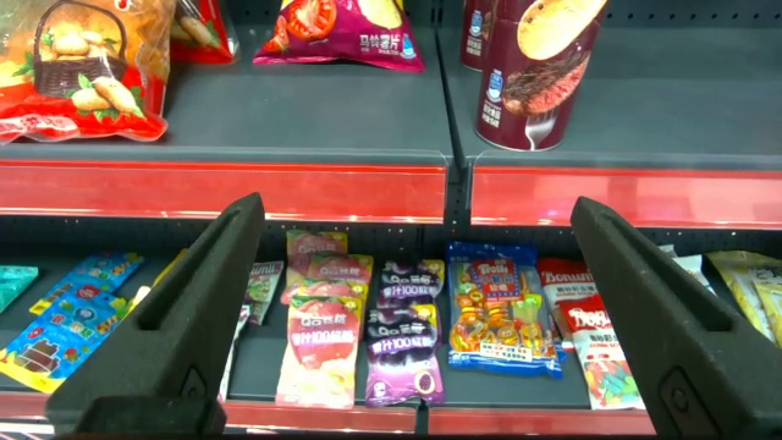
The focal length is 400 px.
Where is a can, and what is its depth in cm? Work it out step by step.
Location: (544, 29)
Opposite edges: (486, 60), (580, 79)
Apparent size = √((580 − 486)² + (79 − 60)²) = 96 px
Real size ≈ 6.1 cm
Distance = focal length × real size / apparent size = 400 × 6.1 / 96 = 25.4 cm
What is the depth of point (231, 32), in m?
0.413
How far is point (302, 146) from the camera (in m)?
0.283
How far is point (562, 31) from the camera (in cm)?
23.0
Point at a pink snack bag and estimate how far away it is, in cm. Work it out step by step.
Location: (326, 29)
Opposite edges: (274, 29), (412, 36)
Apparent size = √((412 − 274)² + (36 − 29)²) = 138 px
Real size ≈ 13.1 cm
Distance = focal length × real size / apparent size = 400 × 13.1 / 138 = 38.0 cm
